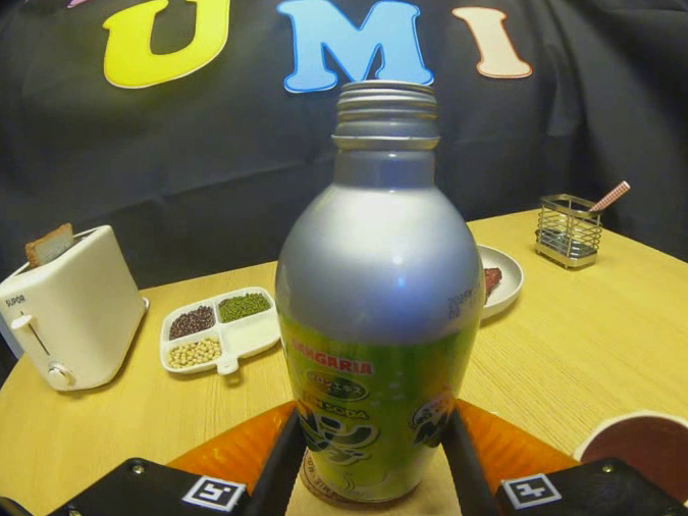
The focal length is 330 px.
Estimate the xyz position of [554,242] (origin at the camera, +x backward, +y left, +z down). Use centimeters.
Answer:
(-43.4, -31.7, -3.2)

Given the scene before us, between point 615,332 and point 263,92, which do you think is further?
point 263,92

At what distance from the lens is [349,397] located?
0.089m

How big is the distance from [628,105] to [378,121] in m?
0.950

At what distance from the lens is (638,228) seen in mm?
616

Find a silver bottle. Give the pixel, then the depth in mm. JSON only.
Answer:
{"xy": [376, 281], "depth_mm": 76}

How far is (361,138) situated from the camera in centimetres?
7.9

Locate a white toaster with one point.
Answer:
(70, 312)

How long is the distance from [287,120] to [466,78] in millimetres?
435

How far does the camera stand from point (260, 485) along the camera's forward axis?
75 millimetres

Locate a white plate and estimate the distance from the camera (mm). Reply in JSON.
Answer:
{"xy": [508, 282], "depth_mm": 367}

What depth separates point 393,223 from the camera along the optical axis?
8.0 centimetres

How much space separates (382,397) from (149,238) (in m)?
0.623

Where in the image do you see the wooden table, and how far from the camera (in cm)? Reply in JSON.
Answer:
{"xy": [631, 343], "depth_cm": 23.3}

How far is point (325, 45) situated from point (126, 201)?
52.5cm

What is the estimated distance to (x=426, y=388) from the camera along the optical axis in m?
0.088

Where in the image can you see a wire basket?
(568, 230)

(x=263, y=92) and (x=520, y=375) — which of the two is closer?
(x=520, y=375)

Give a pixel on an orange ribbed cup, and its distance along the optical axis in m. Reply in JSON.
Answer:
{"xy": [233, 450], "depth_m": 0.095}

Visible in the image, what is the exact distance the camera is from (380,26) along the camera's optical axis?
0.568 meters

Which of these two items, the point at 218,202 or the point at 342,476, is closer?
the point at 342,476

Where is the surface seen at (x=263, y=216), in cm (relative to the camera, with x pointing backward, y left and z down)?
(-62.1, 15.4, -9.1)

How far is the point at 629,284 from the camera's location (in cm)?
32.8
